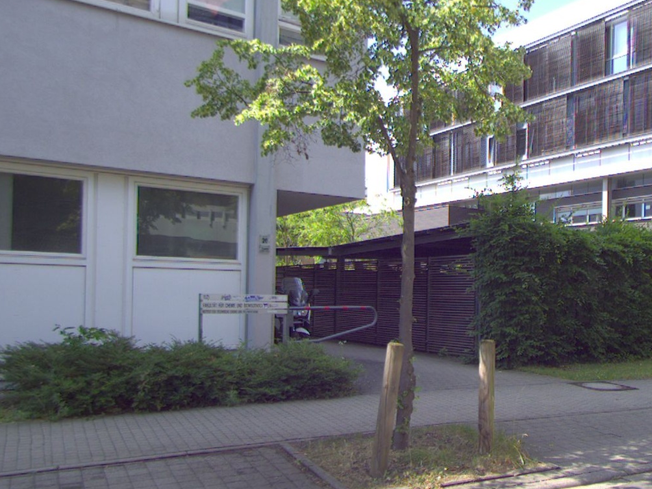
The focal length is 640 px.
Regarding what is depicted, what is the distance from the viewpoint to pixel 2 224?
31.1 feet

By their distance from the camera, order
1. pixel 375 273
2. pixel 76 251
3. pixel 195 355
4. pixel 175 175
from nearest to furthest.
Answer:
pixel 195 355
pixel 76 251
pixel 175 175
pixel 375 273

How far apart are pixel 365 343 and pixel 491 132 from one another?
1012 centimetres

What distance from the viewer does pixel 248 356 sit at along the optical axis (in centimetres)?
855

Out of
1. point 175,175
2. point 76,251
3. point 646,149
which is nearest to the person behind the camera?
point 76,251

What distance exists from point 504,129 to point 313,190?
21.2 feet

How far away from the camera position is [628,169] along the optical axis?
105 feet

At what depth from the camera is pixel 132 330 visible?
10.1 metres

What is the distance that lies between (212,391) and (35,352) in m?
2.08

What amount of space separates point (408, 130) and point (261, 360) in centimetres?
399

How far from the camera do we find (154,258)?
10.3 metres

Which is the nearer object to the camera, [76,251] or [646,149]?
[76,251]

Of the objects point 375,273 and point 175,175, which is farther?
point 375,273

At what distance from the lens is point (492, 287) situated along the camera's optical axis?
11.6 m

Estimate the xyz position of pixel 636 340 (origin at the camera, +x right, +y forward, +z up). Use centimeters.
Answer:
(665, 1299, -197)

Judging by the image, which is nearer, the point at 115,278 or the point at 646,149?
the point at 115,278

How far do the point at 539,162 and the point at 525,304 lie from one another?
27.8m

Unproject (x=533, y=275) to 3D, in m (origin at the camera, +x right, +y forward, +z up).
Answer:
(3.77, 11.24, -0.53)

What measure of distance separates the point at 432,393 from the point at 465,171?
3557 centimetres

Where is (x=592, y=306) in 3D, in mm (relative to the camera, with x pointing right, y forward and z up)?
(5351, 12297, -1191)

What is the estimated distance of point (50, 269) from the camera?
9617 mm

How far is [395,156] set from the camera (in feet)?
19.1

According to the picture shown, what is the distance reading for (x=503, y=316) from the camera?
1143cm
